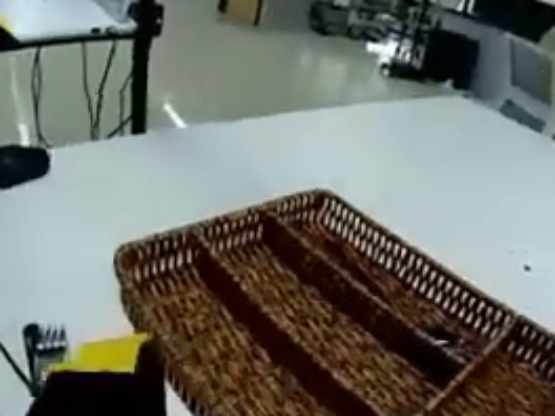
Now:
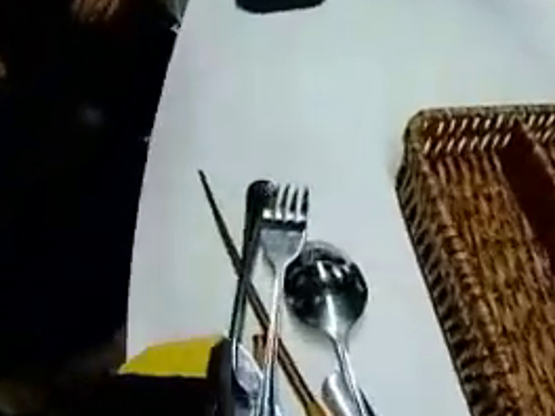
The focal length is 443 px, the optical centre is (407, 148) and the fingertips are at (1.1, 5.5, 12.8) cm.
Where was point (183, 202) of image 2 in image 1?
out of view
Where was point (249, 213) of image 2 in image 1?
[27, 348]
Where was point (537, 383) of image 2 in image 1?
out of view
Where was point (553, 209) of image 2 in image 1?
[239, 294]
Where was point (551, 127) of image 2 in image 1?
[230, 233]
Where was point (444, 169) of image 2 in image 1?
[155, 286]
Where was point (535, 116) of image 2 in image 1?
[211, 228]
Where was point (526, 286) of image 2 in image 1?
[235, 354]
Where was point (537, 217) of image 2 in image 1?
[232, 304]
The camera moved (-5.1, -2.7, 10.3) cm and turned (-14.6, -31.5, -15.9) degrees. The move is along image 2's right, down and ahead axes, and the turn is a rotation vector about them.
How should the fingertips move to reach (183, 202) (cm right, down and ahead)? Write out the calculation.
In image 1: out of view, so can't triangulate
Depth ≈ 26.3 cm
Right of the camera ≈ -14.7 cm
Down from the camera ≈ 3.6 cm
Offset = (right, down, depth) - fingertips = (-14.7, 3.6, 26.3) - (1.1, 5.5, 12.8) = (-15.8, -1.9, 13.5) cm
If I closed now, would that point be between the fingertips? no
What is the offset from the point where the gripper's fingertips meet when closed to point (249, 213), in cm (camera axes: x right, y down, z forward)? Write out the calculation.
In image 1: (27, 348)
Lens distortion: too large to triangulate
Depth ≈ 26.7 cm
Right of the camera ≈ -10.1 cm
Down from the camera ≈ 4.2 cm
Offset = (right, down, depth) - fingertips = (-10.1, 4.2, 26.7) - (1.1, 5.5, 12.8) = (-11.2, -1.3, 13.9) cm
If I closed now, would that point be between the fingertips? no
